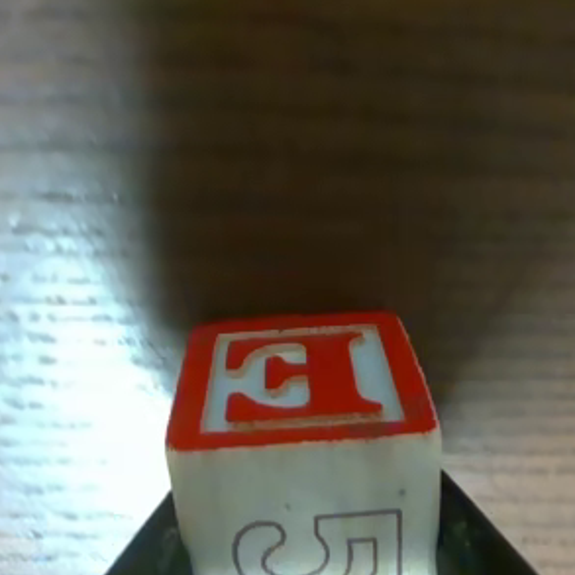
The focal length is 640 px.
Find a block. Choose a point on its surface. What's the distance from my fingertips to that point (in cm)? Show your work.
Where the fingertips would meet: pixel (295, 533), depth ≈ 9.5 cm
Block: pixel (305, 436), depth ≈ 7.1 cm
Forward = object depth - fingertip depth = 7.1 - 9.5 = -2.4 cm
Right of the fingertips ≈ 0.1 cm
Down from the fingertips ≈ -2.0 cm
Straight-line distance = √(forward² + right² + down²) = √((-2.4)² + 0.1² + (-2.0)²) = 3.1 cm
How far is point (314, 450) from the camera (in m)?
0.070
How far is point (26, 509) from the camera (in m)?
0.107
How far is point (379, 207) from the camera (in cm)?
8.8
